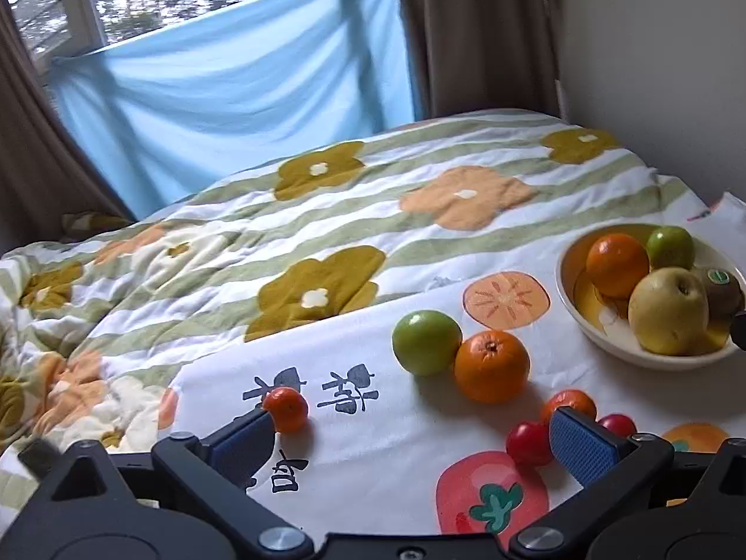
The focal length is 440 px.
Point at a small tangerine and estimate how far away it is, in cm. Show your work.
Location: (287, 408)
Edges: (274, 387), (301, 432)
Size in pixels = √((301 - 274)² + (432 - 387)²) = 52 px
Actual size ≈ 4.3 cm
Distance from the camera = focal length · actual size / size in pixels = 440 · 4.3 / 52 = 36.4 cm
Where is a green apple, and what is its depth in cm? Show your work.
Location: (425, 343)
Edges: (409, 372), (439, 312)
Size in pixels = √((439 - 409)² + (372 - 312)²) = 67 px
Actual size ≈ 5.4 cm
Distance from the camera = focal length · actual size / size in pixels = 440 · 5.4 / 67 = 35.5 cm
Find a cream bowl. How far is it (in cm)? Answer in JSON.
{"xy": [565, 290], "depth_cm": 37.5}
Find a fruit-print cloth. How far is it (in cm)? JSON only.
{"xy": [384, 459], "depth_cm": 31.5}
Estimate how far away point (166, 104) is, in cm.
127.5
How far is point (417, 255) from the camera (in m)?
0.806
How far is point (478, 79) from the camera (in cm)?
140.4
